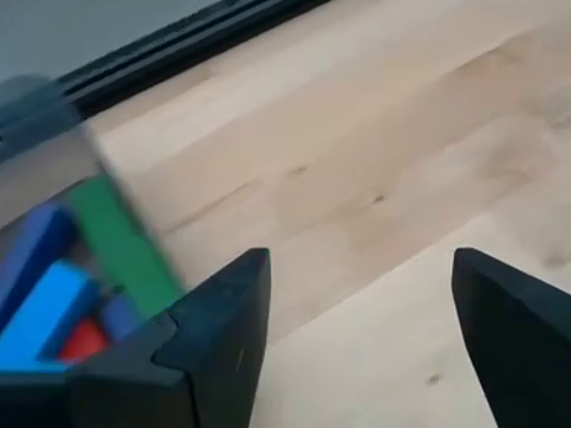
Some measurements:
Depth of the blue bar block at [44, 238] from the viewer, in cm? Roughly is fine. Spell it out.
twenty-seven centimetres

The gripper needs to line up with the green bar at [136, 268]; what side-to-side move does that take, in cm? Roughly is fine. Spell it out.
ten centimetres to the left

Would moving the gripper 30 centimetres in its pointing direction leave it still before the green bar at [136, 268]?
nope

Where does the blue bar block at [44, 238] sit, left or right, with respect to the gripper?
left

